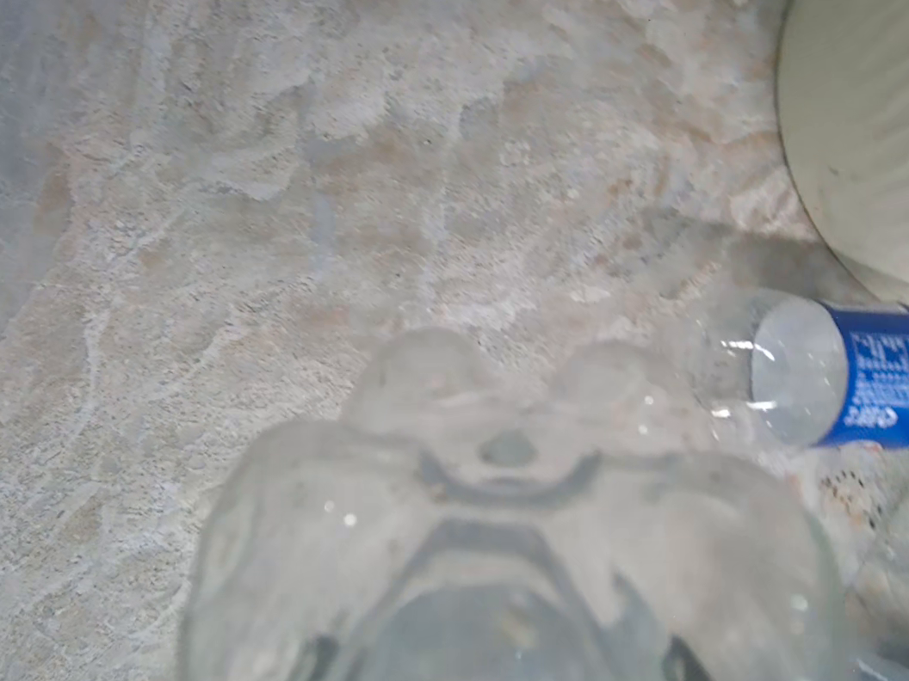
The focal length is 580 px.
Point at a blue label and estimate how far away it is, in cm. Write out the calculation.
Pixel: (893, 384)
Endpoints: (880, 444), (885, 309)
Apparent size = √((885 - 880)² + (444 - 309)²) = 135 px
Real size ≈ 4.8 cm
Distance = focal length · real size / apparent size = 580 · 4.8 / 135 = 20.6 cm
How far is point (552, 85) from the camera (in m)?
0.267
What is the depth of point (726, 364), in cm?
26.3
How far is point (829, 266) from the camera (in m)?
0.272
